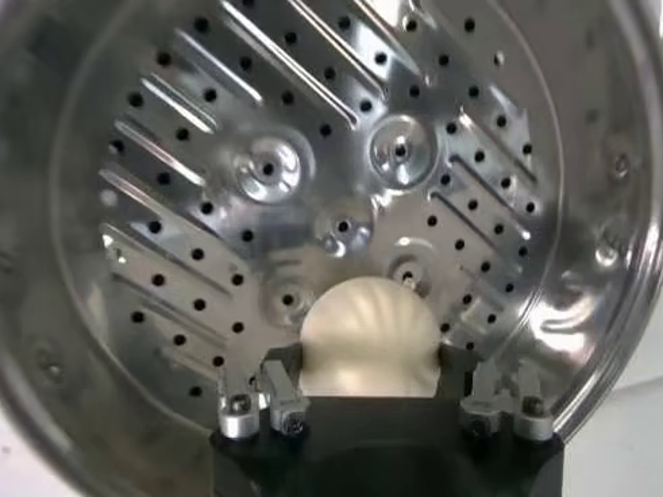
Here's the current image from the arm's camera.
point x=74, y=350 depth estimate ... 21.3 centimetres
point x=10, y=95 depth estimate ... 16.4 centimetres
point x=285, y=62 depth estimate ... 22.6 centimetres
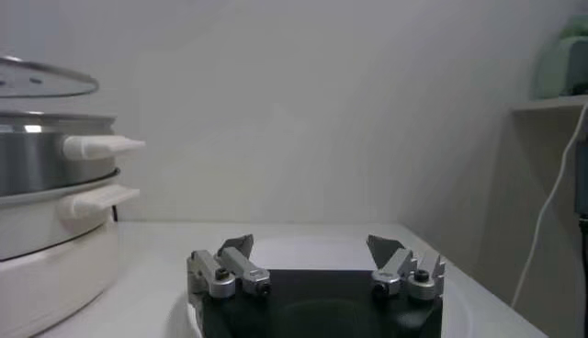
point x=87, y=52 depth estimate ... 60.7 centimetres
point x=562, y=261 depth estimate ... 75.2 centimetres
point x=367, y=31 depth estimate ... 63.3 centimetres
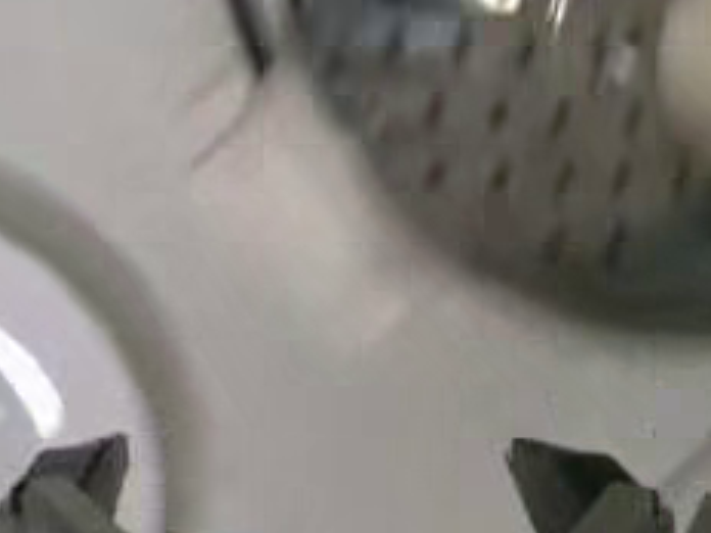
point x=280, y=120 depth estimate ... 48.8 centimetres
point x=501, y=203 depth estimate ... 39.8 centimetres
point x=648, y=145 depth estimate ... 40.4 centimetres
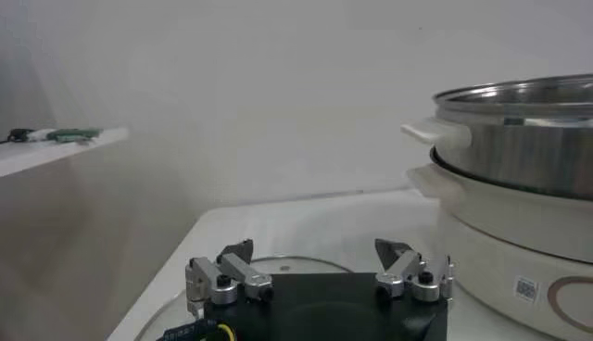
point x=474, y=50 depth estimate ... 58.6 centimetres
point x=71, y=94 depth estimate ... 64.5 centimetres
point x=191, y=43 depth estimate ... 60.5 centimetres
